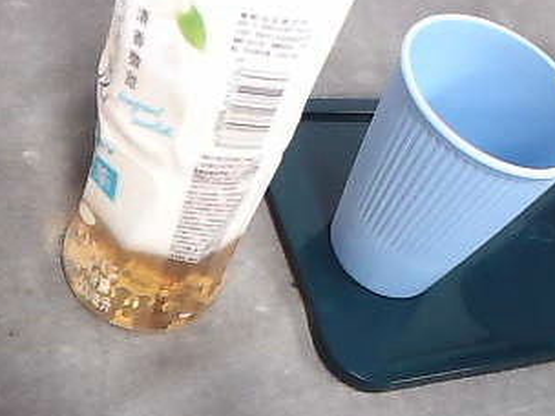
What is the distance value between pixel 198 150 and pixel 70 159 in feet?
0.465

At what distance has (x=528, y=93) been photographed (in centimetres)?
34.8

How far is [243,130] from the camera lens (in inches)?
9.69

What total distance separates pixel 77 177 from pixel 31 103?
44 mm

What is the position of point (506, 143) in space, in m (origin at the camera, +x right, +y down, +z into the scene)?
(0.101, -0.029, 0.359)

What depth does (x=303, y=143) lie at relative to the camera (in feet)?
1.383

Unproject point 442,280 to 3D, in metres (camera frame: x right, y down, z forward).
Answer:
(0.080, 0.035, 0.394)

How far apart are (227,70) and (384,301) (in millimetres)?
179

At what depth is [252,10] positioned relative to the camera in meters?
0.212

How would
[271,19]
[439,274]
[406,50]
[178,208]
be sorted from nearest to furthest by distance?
[271,19] → [178,208] → [406,50] → [439,274]

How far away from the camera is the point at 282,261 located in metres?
0.377

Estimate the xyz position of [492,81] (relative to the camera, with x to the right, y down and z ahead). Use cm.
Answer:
(9.2, -5.5, 35.4)

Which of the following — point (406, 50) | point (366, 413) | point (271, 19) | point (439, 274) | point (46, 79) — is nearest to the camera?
point (271, 19)

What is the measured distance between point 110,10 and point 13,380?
20.9 cm

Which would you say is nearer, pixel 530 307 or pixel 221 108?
pixel 221 108

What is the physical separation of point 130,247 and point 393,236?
11.1 cm

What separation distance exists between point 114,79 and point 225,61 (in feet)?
0.141

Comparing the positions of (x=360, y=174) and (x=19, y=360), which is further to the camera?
(x=360, y=174)

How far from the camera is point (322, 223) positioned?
15.44 inches

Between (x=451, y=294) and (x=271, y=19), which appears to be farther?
(x=451, y=294)

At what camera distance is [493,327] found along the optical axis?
38.5 centimetres

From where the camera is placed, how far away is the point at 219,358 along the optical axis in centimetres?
33.7

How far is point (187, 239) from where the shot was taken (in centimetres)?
28.5
